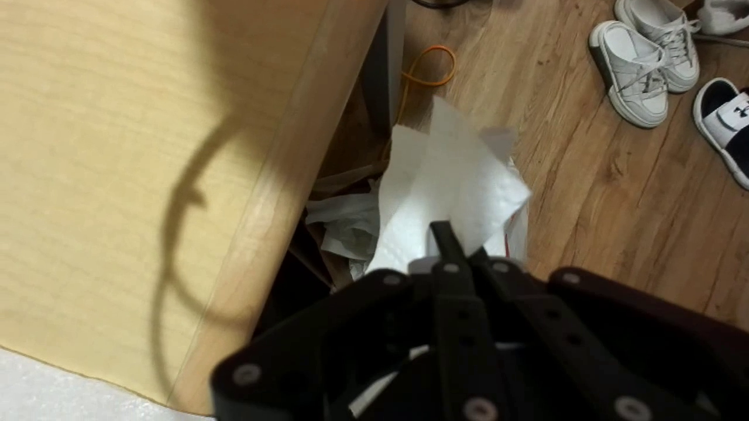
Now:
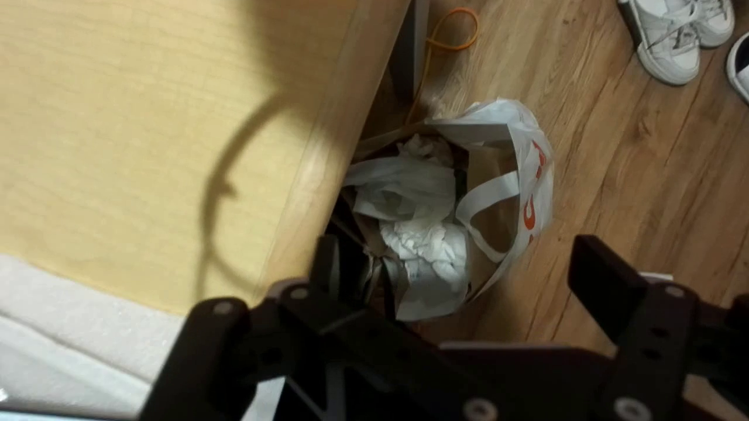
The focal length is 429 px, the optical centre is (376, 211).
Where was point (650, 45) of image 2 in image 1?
[621, 89]
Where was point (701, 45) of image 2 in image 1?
[669, 90]
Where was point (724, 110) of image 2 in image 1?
[692, 153]
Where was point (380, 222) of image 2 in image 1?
[350, 261]
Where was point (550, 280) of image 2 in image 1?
hidden
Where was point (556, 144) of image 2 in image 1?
[531, 182]
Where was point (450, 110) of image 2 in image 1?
hidden
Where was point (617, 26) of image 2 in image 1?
[589, 68]
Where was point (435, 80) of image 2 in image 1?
[411, 115]
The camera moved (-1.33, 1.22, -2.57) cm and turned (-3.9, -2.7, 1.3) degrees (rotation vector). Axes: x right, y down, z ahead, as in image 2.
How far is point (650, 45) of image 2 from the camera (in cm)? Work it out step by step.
In image 1: (621, 89)
Lens distortion: small
With the camera's turn undone = (621, 89) rotated by (3.9, 2.7, -1.3) degrees = (651, 47)
Shift in y = 47 - 45 = 2 px, too small to triangulate
Estimated depth ~ 93.4 cm
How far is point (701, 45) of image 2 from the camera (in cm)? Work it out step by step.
In image 1: (669, 90)
Lens distortion: small
With the camera's turn undone = (669, 90) rotated by (3.9, 2.7, -1.3) degrees = (704, 46)
Shift in x = 704 - 701 = 3 px, too small to triangulate
Estimated depth ~ 94.7 cm
